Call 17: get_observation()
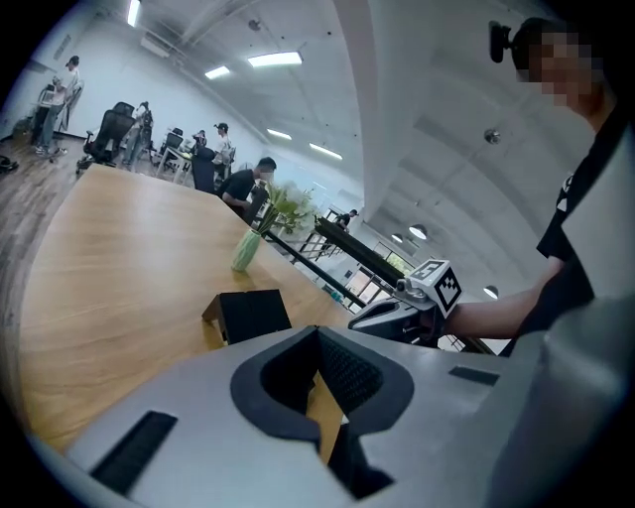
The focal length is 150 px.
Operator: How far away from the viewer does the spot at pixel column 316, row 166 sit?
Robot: 487 centimetres.
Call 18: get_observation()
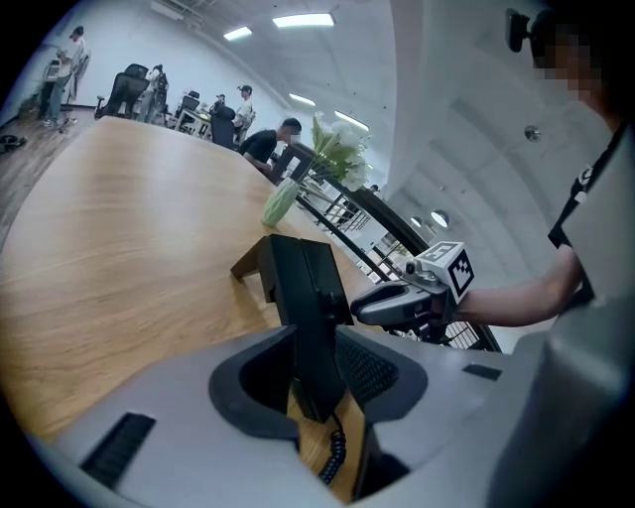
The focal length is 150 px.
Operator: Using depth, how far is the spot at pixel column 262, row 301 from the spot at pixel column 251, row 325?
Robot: 4 centimetres.
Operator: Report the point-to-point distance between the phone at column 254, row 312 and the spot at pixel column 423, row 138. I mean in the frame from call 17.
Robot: 385 centimetres.
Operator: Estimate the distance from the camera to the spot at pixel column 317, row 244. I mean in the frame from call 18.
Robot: 20 centimetres.
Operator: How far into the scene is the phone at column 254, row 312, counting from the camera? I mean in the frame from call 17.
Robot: 21 centimetres.
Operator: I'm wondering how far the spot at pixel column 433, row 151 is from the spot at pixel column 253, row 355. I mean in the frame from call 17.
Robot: 397 centimetres.
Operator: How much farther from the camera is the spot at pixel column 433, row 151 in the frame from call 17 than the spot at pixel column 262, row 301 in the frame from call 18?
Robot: 208 centimetres.
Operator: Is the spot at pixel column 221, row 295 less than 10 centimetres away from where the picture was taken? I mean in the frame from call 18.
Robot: No.
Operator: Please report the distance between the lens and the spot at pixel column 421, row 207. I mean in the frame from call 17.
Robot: 394 centimetres.
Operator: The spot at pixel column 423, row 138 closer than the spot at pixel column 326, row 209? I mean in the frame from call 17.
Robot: Yes.
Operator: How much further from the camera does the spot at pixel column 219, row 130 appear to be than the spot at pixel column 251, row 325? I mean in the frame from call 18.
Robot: 98 centimetres.
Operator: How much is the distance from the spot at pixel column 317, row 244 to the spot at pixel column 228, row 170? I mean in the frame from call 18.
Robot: 54 centimetres.
